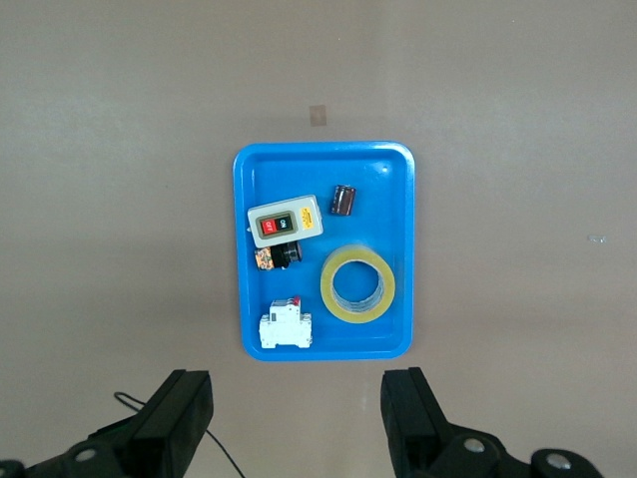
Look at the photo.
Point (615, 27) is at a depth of 56 cm.
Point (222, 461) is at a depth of 66 cm.
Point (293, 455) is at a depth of 66 cm.
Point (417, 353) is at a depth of 63 cm.
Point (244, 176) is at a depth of 57 cm.
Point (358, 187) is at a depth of 59 cm.
